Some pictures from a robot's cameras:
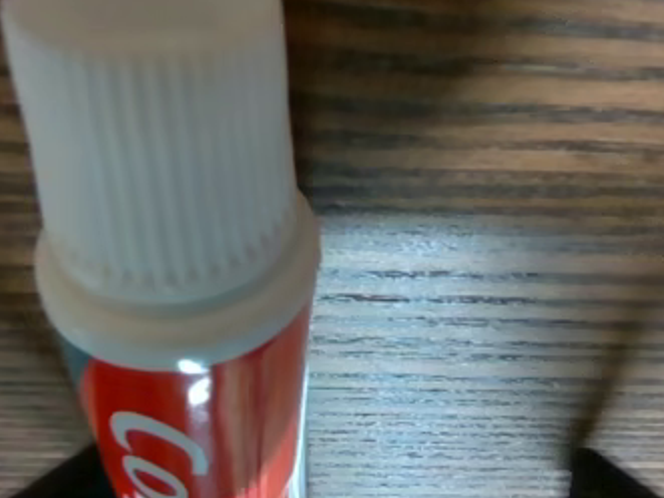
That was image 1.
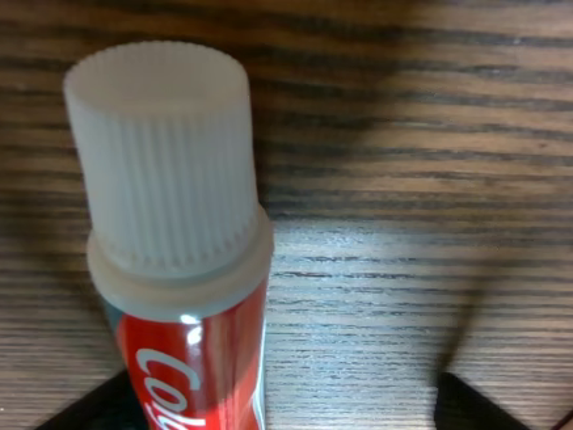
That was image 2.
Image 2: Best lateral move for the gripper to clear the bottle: right.
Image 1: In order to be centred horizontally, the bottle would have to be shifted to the right.
